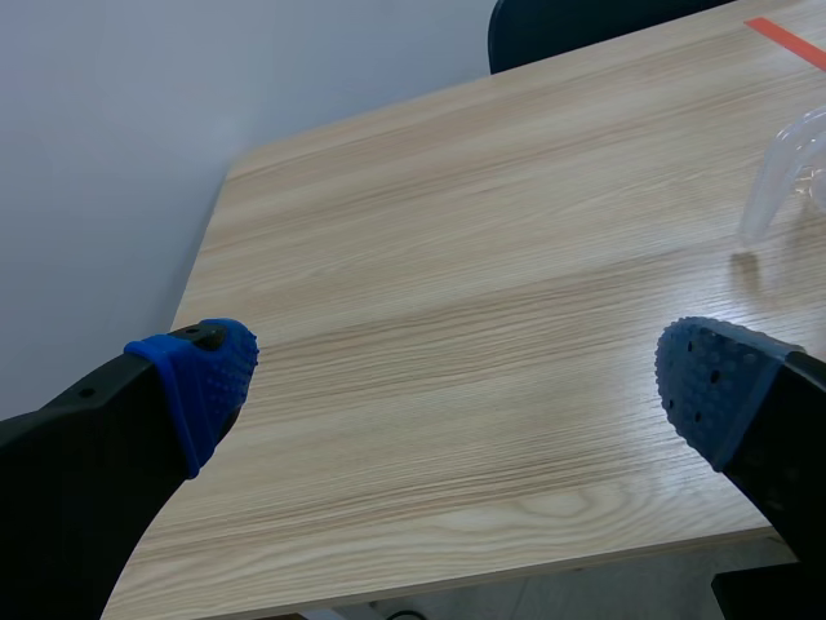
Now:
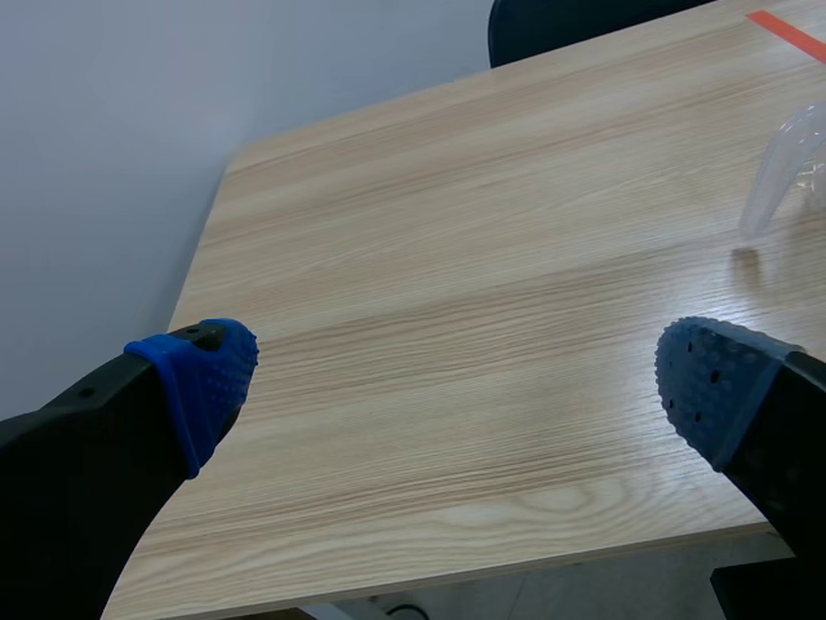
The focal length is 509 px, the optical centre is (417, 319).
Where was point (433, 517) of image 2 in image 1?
[433, 522]
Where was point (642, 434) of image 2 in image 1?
[641, 439]
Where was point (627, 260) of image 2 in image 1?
[627, 265]
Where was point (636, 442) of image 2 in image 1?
[636, 447]
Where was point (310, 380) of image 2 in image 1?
[311, 385]
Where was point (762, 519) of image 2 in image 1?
[762, 524]
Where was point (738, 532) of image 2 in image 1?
[739, 537]
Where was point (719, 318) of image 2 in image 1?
[719, 319]
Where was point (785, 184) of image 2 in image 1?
[783, 189]
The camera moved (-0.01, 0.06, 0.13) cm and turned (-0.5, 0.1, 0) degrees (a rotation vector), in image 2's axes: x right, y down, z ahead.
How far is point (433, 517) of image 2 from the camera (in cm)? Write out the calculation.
In image 1: (433, 522)
Lens distortion: small
With the camera's turn undone = (433, 522) rotated by (0.5, -0.1, 0) degrees = (432, 517)
Disparity in x = 432 - 433 = -1 px, too small to triangulate
Estimated depth ~ 29.2 cm
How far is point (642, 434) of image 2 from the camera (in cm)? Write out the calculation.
In image 1: (641, 439)
Lens distortion: small
With the camera's turn undone = (641, 439) rotated by (0.5, -0.1, 0) degrees = (639, 434)
Disparity in x = 639 - 642 = -3 px, too small to triangulate
Estimated depth ~ 29.1 cm
